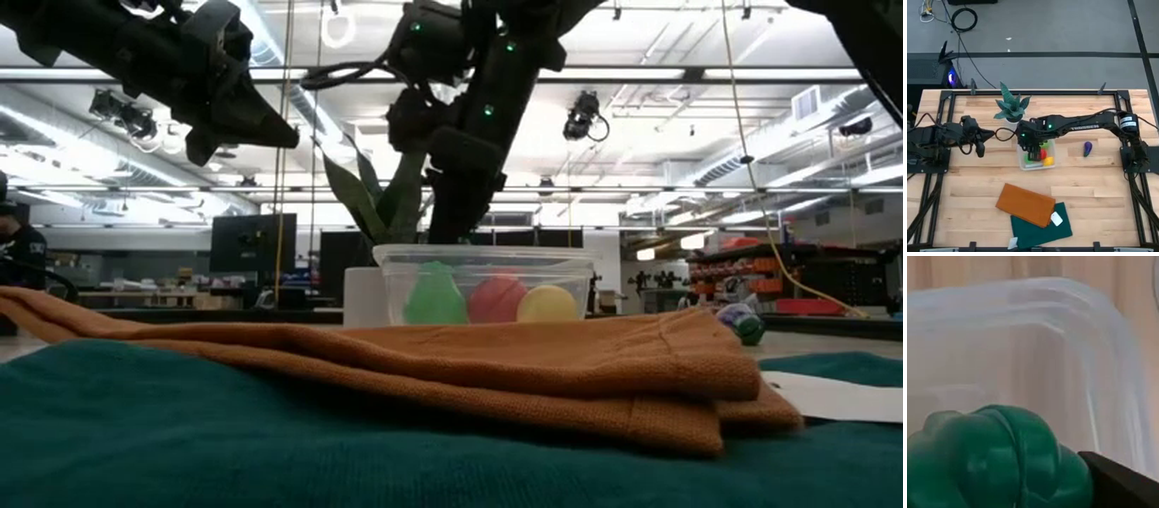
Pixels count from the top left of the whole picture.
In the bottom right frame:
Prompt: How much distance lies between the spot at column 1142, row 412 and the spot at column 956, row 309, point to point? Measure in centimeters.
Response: About 9.6 centimeters, straight-line.

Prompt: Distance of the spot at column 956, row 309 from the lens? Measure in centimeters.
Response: The spot at column 956, row 309 sits about 18.1 centimeters away.

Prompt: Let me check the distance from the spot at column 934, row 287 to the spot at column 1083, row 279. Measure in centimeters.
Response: Roughly 6.9 centimeters in a straight line.

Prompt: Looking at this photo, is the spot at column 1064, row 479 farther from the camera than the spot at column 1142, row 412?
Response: no

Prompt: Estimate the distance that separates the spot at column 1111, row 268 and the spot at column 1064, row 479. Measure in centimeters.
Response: My estimate is 14.3 centimeters.

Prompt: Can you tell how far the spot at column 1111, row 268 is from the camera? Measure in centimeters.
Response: I'd estimate 20.7 centimeters.

